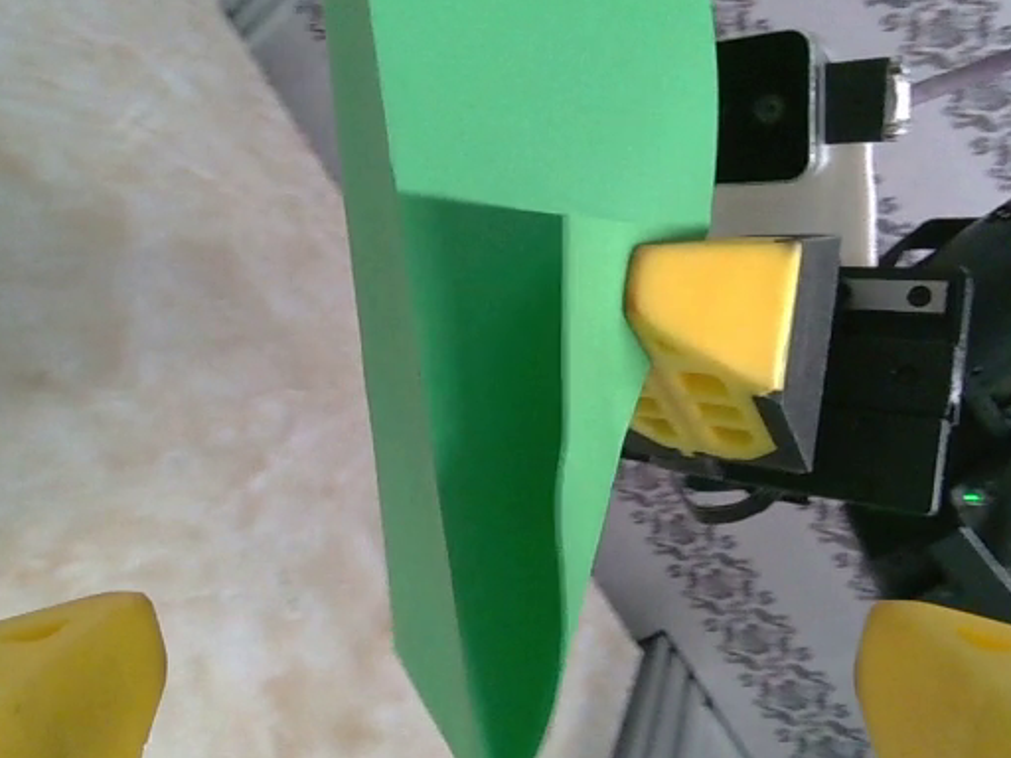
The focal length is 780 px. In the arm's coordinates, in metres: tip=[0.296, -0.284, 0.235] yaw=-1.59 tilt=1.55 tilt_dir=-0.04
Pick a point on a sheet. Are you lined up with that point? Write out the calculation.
Sheet: pixel (498, 269)
Going straight down, the gripper lands: below the image
Gap right in the image ≈ -0.023 m
Gap up in the image ≈ 0.048 m
Image right, in the arm's axes = (cos(yaw), sin(yaw)) = (cos(-1.59), sin(-1.59)) = (-0.019, -1.000)
Image up, in the arm's axes = (-sin(yaw), cos(yaw)) = (1.000, -0.019)
Move = gap right × image right + gap up × image up = -0.023 × (-0.019, -1.000) + 0.048 × (1.000, -0.019) = (0.048, 0.022) m
Target = tip + move = (0.296, -0.284) + (0.048, 0.022) = (0.344, -0.262) m
Length of the move = √(0.048² + 0.022²) = 0.053 m
Lined up (within 0.02 m)? 0.053 ≥ 0.02, so no
